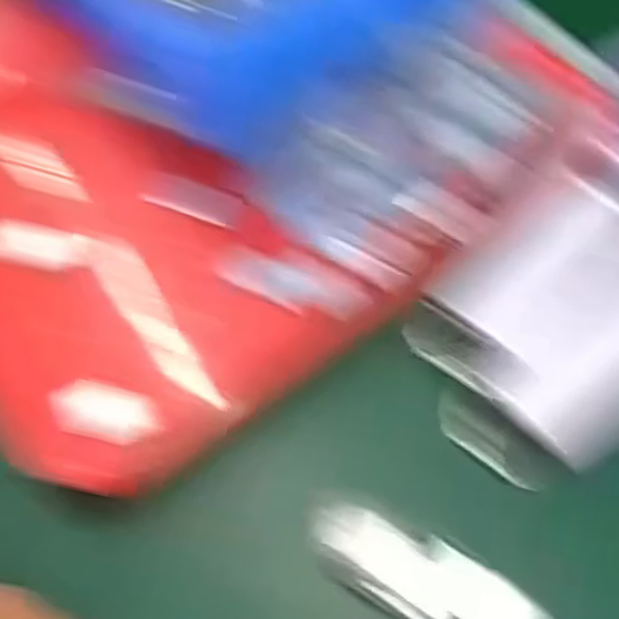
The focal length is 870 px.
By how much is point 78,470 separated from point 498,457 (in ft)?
0.582

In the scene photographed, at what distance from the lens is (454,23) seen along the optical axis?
1.554 feet

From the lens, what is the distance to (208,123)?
1.555 feet

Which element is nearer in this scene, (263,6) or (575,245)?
(575,245)

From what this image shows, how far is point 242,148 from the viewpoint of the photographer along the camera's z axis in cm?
46.6

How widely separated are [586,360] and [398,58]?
0.657 ft

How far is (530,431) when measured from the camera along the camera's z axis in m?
0.376

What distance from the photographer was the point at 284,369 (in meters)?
0.411

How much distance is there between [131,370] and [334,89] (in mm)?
183

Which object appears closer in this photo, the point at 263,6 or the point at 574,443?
the point at 574,443

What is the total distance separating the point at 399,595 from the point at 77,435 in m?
0.150

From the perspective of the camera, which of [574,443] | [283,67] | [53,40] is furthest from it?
[53,40]

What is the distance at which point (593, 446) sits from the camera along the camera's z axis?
373 mm

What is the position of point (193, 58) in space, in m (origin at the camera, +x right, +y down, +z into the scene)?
(-0.062, -0.136, 0.474)

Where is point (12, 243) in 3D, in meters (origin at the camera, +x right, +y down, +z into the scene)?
(-0.150, -0.034, 0.459)

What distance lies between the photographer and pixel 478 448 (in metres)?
0.383

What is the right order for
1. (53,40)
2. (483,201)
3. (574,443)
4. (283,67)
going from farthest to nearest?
(53,40)
(283,67)
(483,201)
(574,443)

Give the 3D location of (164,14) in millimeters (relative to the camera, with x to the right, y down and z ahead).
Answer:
(-77, -158, 469)

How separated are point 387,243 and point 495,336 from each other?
78 mm

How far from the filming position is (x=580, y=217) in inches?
15.49

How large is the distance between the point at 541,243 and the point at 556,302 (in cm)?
2.9

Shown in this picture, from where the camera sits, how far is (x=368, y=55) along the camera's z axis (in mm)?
473
